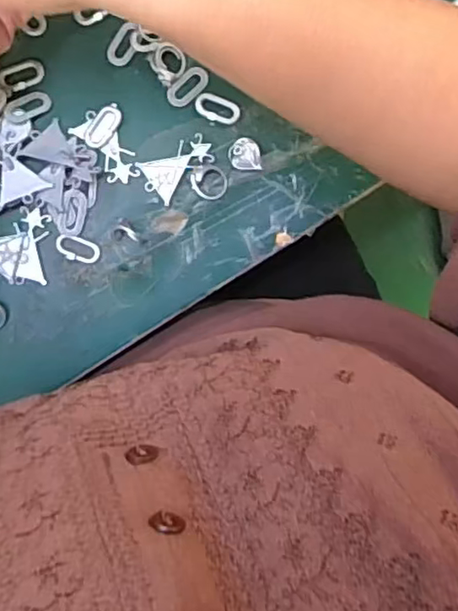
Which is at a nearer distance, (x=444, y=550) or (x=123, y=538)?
(x=444, y=550)

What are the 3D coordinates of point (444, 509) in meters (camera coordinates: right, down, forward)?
(0.069, 0.065, 0.189)

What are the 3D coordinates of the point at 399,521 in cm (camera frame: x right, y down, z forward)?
(5.4, 6.9, 18.9)

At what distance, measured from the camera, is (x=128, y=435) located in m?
0.257

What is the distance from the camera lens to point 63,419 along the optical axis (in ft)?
0.851

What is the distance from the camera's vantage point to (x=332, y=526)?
0.661ft

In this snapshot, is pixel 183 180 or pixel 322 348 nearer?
pixel 322 348

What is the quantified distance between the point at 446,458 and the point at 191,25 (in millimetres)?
186

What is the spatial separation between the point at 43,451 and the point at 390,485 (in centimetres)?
13.9

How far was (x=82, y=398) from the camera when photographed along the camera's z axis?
0.885 ft

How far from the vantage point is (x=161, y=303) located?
14.12 inches

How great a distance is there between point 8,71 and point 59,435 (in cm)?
21.5

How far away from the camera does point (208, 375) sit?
25.7 centimetres

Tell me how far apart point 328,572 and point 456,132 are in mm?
176

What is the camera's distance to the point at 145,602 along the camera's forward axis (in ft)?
0.626

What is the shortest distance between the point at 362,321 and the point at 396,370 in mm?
57

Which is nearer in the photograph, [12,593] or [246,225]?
[12,593]

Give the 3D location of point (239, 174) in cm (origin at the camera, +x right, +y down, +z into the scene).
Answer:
(0.7, -7.9, 35.1)

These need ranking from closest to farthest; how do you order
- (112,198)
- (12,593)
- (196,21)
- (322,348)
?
(12,593) → (196,21) → (322,348) → (112,198)

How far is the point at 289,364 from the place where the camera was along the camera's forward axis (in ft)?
0.812

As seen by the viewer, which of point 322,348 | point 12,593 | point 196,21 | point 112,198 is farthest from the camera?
point 112,198

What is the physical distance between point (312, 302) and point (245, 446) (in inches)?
4.70

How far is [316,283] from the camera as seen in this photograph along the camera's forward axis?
572 mm
